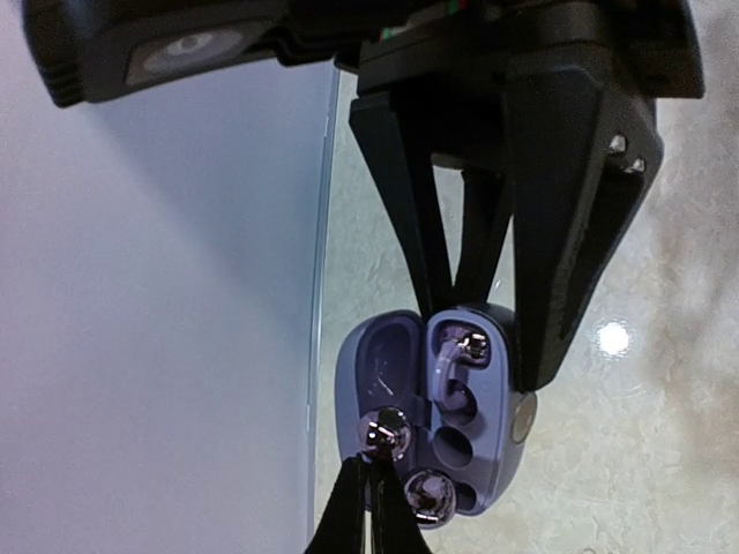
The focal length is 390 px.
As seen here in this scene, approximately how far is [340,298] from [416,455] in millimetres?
491

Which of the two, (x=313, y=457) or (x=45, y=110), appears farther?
(x=313, y=457)

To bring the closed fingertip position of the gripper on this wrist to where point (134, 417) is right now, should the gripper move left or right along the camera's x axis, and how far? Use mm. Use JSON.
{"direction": "left", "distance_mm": 310}

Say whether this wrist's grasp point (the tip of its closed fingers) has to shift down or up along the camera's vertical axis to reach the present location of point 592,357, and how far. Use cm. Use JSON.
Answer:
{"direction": "down", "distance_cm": 2.8}

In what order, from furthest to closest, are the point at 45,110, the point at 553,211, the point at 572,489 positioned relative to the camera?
the point at 45,110 > the point at 572,489 > the point at 553,211

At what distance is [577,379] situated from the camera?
331 millimetres

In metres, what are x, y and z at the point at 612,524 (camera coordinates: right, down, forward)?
(0.235, 0.242, 0.271)

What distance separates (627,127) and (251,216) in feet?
1.885

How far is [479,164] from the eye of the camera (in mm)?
117

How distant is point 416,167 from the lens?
100 millimetres

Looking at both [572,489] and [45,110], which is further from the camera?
[45,110]

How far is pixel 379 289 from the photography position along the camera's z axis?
1.763ft

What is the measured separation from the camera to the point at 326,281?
2.049 feet

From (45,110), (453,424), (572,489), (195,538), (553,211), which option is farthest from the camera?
(195,538)

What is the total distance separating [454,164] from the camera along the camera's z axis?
120mm

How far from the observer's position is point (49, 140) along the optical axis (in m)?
0.376

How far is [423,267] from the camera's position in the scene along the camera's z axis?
107mm

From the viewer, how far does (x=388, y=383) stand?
0.103m

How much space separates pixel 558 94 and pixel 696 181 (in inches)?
13.31

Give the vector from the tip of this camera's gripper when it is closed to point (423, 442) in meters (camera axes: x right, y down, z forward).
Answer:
(0.016, -0.003, 0.013)

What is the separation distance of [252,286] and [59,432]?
35.5 centimetres

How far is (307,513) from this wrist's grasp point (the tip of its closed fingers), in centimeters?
2.8

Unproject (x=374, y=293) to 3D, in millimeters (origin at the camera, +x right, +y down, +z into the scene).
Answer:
(11, 30, 543)

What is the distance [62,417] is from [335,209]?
509 millimetres

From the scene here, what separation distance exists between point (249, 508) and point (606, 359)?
0.554 metres

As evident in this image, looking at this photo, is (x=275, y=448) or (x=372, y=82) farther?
(x=275, y=448)

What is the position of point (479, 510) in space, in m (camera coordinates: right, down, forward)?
(0.032, 0.067, 0.093)
